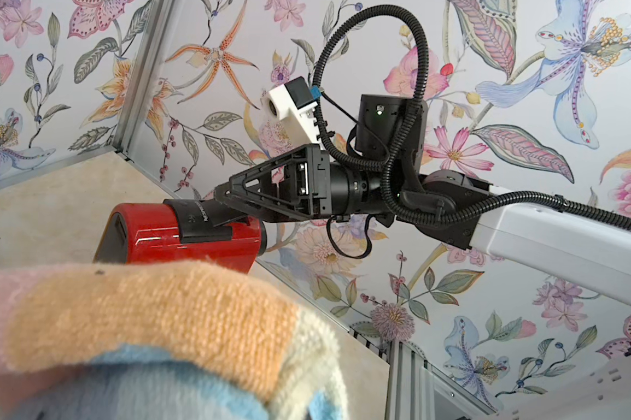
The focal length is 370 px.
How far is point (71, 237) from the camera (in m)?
0.584
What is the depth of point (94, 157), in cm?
78.8
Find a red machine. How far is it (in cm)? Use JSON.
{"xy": [169, 231], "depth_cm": 40.8}
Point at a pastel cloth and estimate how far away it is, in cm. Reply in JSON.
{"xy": [220, 379], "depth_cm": 7.4}
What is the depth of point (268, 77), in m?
0.708
